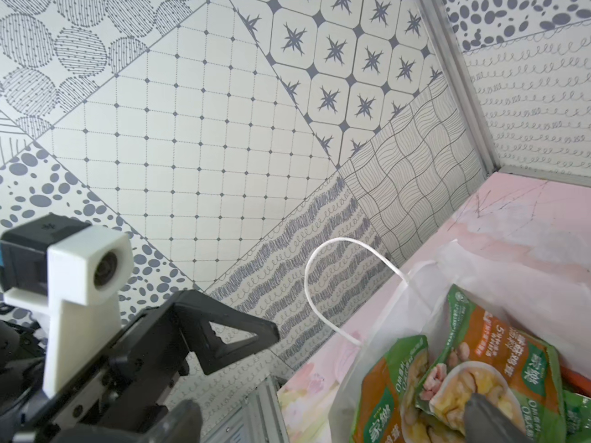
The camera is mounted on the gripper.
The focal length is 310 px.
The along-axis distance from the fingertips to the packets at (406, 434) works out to 0.110 meters.
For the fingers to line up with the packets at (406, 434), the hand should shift 0.069 meters right.
